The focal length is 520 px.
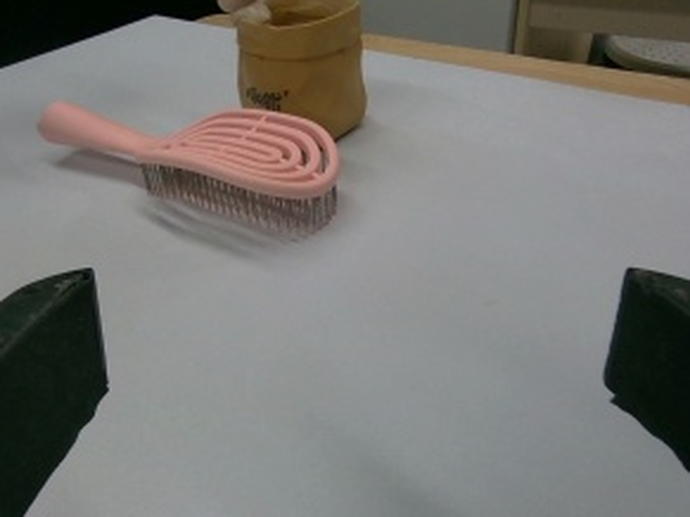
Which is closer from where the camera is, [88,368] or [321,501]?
[88,368]

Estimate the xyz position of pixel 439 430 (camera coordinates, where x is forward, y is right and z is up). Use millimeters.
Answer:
(170, 30, -56)

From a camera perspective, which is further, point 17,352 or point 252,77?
point 252,77

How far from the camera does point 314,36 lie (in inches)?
11.00

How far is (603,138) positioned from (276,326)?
0.225 meters

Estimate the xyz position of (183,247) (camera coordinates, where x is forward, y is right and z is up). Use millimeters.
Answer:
(256, -82, 5)

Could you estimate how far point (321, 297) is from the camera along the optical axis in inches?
8.72

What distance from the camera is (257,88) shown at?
31.0 centimetres

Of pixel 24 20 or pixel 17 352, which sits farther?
pixel 24 20

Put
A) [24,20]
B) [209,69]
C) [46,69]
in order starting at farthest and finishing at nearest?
[24,20], [46,69], [209,69]

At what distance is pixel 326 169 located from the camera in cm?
25.0

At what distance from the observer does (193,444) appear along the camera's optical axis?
0.558ft

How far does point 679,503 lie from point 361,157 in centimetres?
22.5

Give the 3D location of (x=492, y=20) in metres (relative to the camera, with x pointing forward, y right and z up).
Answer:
(1.361, 0.381, 0.621)

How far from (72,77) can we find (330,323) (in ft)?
1.429

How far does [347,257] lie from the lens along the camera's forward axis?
24.1cm

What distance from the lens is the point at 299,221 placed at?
26.4 cm

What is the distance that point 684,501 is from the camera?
0.488 feet

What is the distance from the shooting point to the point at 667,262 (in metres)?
0.223

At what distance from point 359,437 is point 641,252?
149mm

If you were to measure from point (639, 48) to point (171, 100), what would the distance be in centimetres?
172.4

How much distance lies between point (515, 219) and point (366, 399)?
4.92 inches

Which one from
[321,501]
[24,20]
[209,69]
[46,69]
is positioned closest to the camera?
[321,501]
